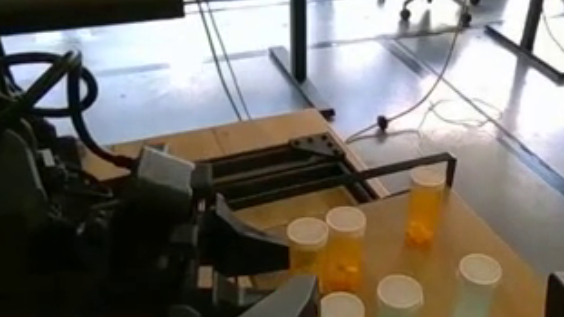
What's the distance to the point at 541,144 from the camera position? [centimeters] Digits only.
241.4
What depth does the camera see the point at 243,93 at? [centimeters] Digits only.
284.0
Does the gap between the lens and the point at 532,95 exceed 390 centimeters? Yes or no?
No
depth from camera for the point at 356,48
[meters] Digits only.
3.286
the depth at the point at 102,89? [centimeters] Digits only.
287.0
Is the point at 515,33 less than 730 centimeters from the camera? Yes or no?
Yes
